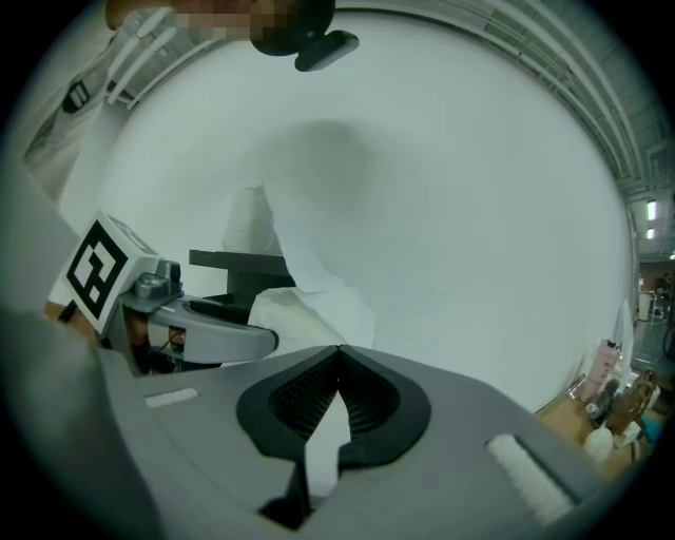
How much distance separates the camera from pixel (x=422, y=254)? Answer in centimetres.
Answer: 22.4 centimetres
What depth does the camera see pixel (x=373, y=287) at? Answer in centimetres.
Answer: 23.1 centimetres
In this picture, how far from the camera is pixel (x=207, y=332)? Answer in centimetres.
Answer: 8.7 centimetres
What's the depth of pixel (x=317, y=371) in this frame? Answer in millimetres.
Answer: 80 millimetres
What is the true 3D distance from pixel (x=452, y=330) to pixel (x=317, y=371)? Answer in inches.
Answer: 9.7 inches
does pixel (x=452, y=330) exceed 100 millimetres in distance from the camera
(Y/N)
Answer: Y
